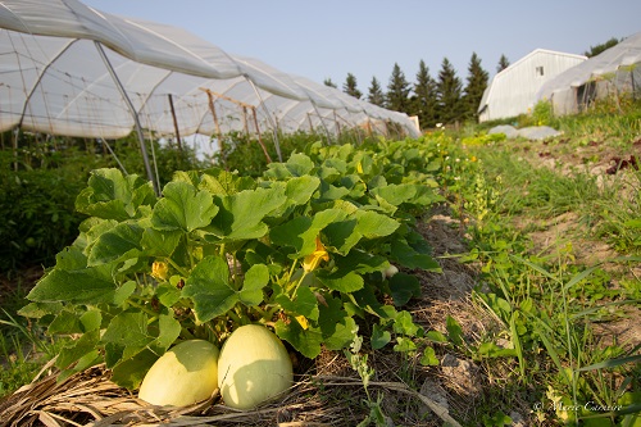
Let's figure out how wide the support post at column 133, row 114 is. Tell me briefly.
Somewhere near 3 cm.
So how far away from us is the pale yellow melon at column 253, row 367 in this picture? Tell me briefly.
Depth: 123 cm.
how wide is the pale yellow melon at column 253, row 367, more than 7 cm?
Yes.
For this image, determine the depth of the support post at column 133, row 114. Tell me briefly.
The support post at column 133, row 114 sits about 346 cm away.
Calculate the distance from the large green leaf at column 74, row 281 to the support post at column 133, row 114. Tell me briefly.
Somewhere around 244 cm.
